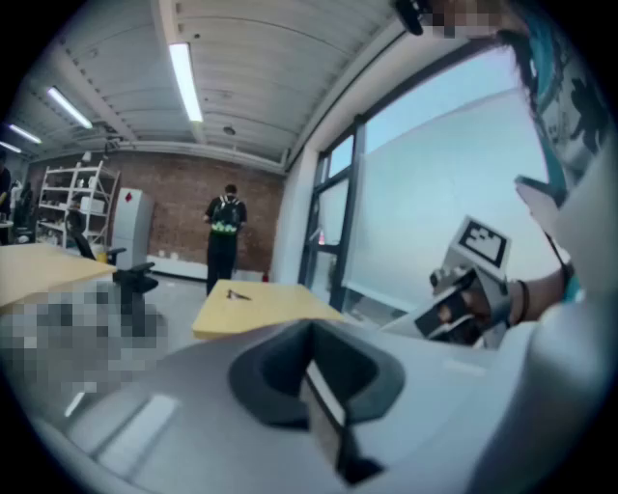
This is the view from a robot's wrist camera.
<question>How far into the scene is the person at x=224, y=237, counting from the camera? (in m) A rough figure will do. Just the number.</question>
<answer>1.8</answer>
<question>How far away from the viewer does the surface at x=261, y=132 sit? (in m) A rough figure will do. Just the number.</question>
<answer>2.2</answer>
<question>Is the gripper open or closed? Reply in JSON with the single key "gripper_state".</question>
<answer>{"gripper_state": "unclear"}</answer>
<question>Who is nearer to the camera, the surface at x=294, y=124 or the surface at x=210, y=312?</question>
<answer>surface at x=210, y=312</answer>
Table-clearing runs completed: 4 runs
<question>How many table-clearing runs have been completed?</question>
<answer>4 runs</answer>
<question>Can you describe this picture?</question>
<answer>A fisheye view of a workshop-like room with pale wooden tables, a person in dark clothes standing near a brick wall, storage shelves, and large windows on the right.</answer>
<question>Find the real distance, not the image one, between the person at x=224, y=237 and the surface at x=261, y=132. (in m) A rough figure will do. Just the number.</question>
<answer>2.0</answer>
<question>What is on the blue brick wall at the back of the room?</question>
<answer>The brick wall is reddish-brown, not blue.</answer>
